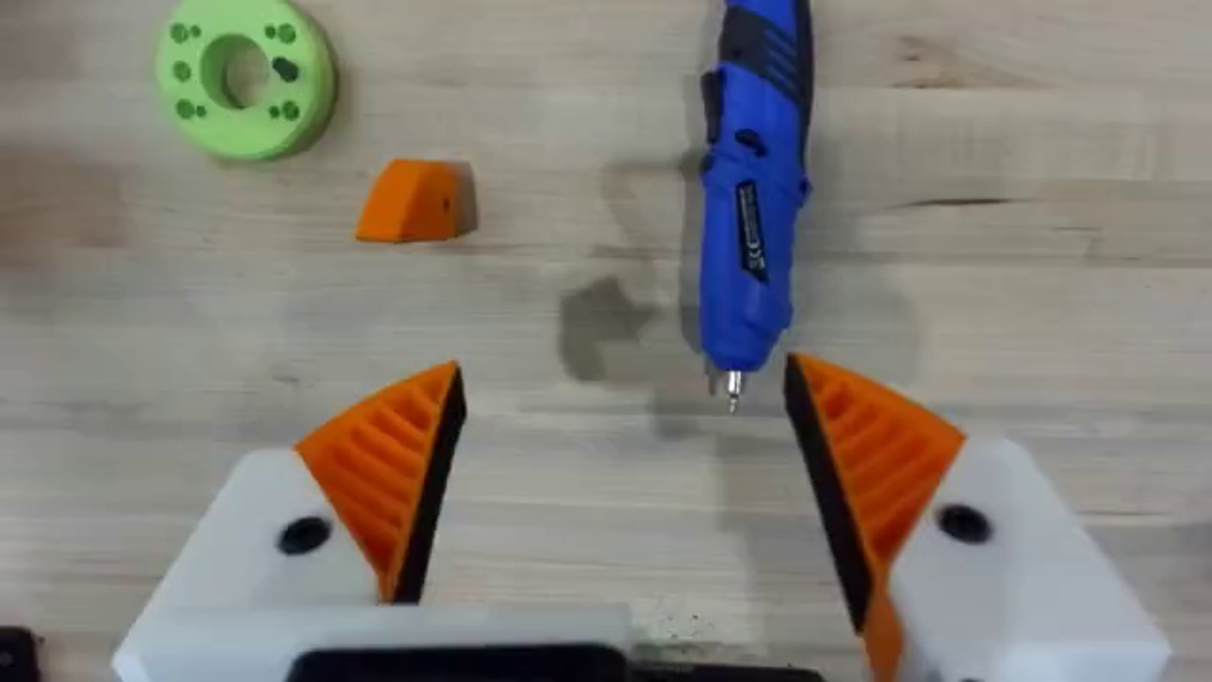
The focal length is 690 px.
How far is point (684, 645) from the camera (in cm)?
42.1
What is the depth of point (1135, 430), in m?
0.383
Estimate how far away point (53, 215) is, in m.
0.398
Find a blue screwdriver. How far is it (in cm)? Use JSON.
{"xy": [760, 84], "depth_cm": 33.0}
